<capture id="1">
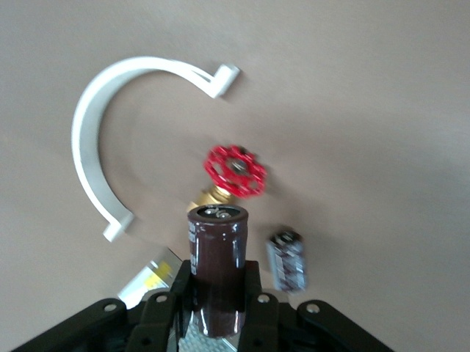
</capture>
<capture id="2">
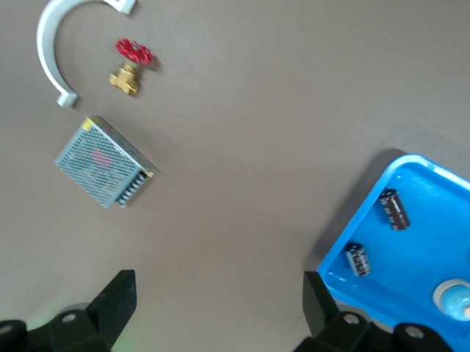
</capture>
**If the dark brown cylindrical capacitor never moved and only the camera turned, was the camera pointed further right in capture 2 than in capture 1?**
no

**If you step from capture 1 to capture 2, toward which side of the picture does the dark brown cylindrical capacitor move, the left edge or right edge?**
right edge

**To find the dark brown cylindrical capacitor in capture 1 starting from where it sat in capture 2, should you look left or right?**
left

